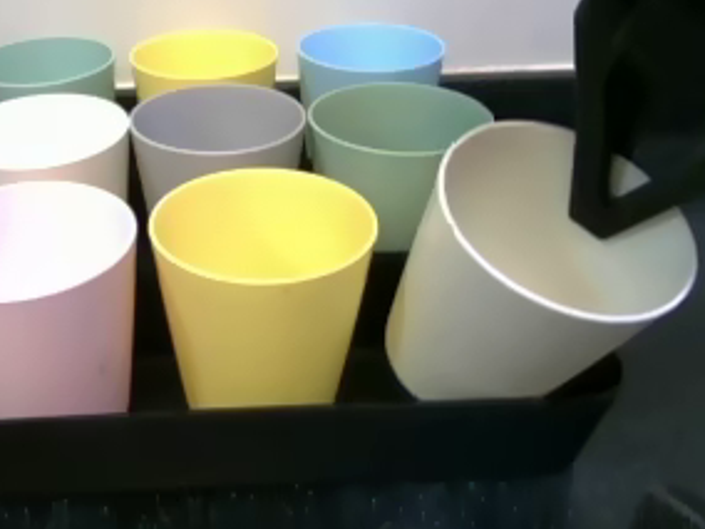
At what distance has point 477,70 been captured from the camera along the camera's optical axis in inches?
19.51

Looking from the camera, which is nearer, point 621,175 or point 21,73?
point 621,175

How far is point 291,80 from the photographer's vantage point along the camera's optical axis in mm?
477

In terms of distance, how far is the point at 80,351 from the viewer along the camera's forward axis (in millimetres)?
244

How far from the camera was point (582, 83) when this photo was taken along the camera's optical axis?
0.754 feet

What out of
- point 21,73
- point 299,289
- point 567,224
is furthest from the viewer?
point 21,73

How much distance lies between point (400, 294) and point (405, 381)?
0.033m

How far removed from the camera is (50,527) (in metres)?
0.261

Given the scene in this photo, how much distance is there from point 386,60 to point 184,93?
0.120 m

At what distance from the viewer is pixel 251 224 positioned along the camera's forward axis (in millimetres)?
297

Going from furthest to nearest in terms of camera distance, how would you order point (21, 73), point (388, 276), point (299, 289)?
point (21, 73), point (388, 276), point (299, 289)

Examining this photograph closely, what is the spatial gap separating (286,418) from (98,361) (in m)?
0.064

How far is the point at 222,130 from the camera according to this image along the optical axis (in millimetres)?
364

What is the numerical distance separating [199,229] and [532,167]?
0.114m

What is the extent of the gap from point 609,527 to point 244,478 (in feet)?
0.398

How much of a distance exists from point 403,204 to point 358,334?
0.191 ft

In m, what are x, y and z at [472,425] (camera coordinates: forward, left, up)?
(0.270, -0.037, -0.052)

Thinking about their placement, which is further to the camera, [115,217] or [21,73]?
[21,73]

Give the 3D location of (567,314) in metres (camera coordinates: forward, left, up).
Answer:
(0.240, -0.058, -0.014)

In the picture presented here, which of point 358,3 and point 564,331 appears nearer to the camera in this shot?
point 564,331

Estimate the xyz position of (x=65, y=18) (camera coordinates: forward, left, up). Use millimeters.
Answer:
(441, 164, 142)

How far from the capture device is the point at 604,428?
325mm

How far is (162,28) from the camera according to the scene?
0.454 m
